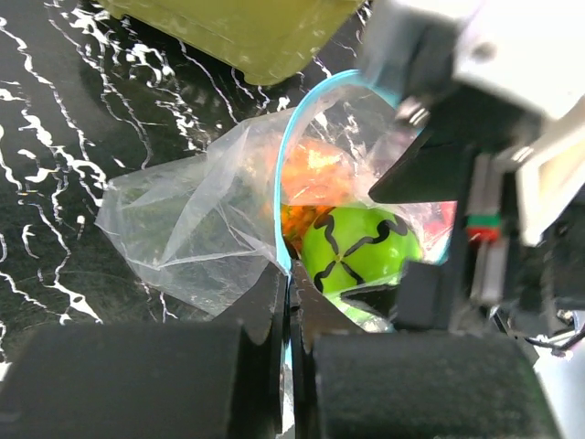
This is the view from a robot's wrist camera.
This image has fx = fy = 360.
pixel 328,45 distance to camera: 0.441 meters.
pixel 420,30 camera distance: 0.060 meters.
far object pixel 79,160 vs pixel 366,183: Pixel 79,160.
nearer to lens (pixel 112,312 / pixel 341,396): Pixel 341,396.
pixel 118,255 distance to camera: 0.303 meters.
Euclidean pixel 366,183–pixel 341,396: 0.211 meters.
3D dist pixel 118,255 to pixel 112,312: 0.047 meters.
